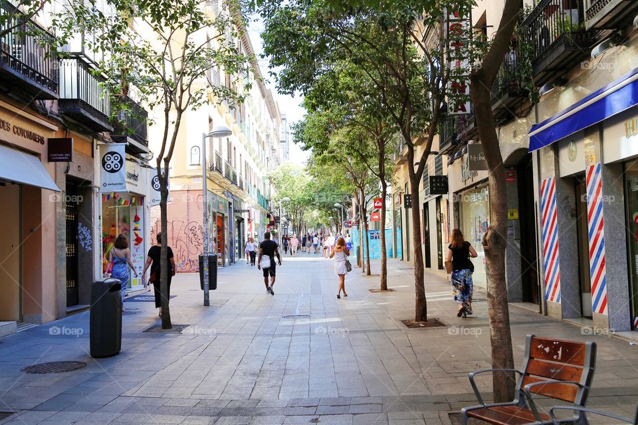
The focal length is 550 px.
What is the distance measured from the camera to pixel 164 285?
411 inches

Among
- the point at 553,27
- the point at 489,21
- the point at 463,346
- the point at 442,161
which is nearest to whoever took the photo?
the point at 463,346

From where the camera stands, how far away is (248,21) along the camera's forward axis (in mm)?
11281

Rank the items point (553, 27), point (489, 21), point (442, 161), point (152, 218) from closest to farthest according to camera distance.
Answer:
point (553, 27) → point (489, 21) → point (442, 161) → point (152, 218)

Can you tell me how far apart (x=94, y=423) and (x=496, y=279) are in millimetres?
3831

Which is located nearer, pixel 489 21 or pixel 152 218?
pixel 489 21

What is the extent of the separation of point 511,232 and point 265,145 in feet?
163

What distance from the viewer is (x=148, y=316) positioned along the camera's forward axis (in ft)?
39.2

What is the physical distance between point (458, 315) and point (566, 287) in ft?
6.55

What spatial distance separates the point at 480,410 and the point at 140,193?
16.2 meters

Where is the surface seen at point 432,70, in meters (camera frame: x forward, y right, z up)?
(9.58, 1.99, 2.49)

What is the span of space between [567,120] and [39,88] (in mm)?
9188

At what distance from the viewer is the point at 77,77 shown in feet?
40.5

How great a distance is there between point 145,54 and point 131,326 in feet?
17.3

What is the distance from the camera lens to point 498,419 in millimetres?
3719

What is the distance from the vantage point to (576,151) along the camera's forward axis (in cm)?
920

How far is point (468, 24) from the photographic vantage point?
45.4 ft

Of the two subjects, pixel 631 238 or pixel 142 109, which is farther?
pixel 142 109

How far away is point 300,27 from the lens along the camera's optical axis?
10000 millimetres

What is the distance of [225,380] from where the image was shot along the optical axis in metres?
6.53

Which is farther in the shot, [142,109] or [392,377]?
[142,109]

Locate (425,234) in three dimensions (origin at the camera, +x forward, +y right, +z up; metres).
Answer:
(23.88, 4.61, -0.94)

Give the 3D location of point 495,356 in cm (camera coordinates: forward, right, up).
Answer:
(486, 156, -127)
